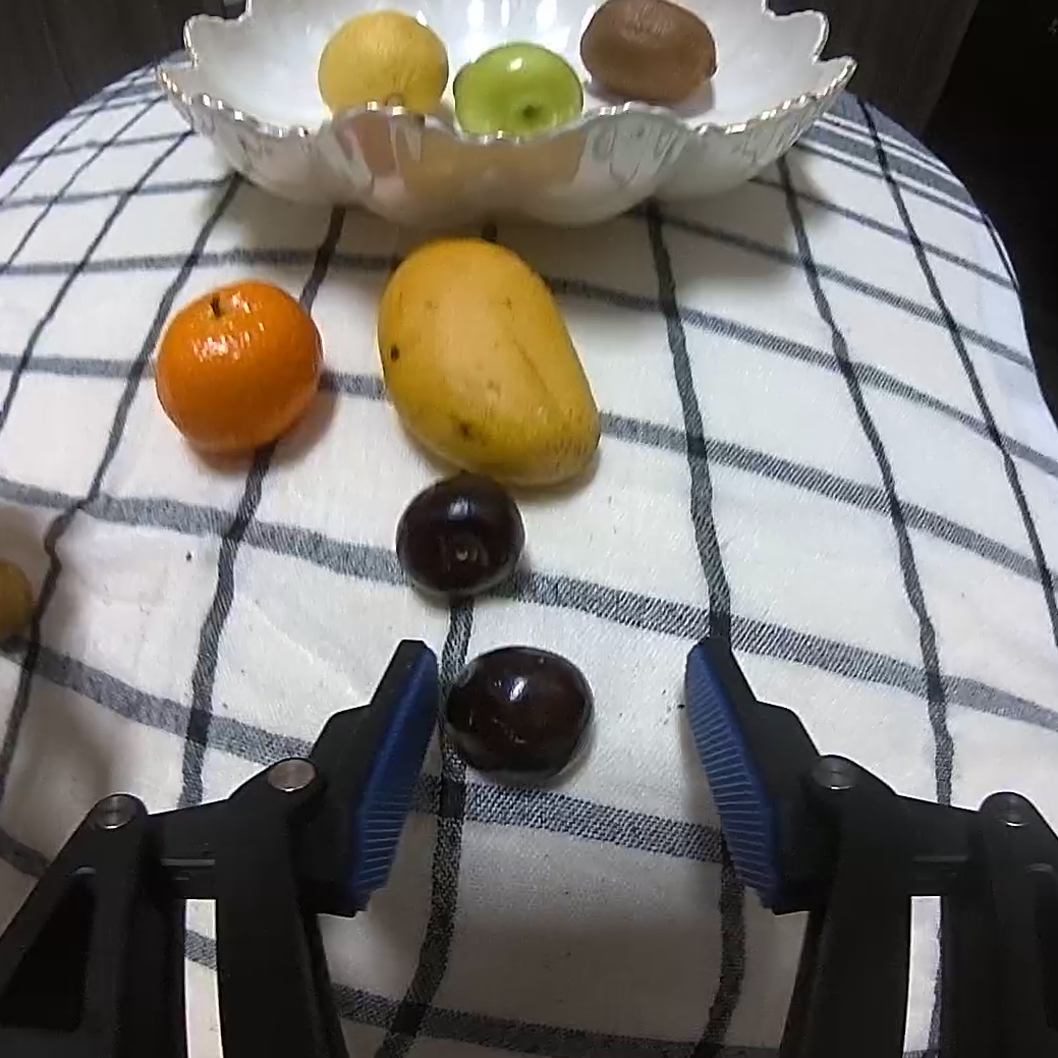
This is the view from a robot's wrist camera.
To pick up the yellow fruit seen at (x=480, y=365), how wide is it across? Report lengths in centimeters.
It's about 4.5 cm across.
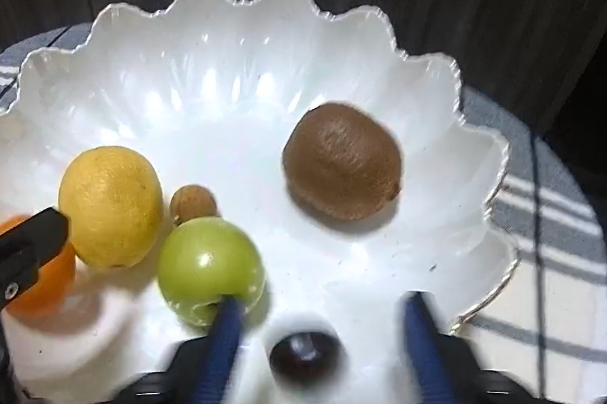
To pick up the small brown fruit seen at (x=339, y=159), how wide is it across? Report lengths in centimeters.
It's about 6.1 cm across.
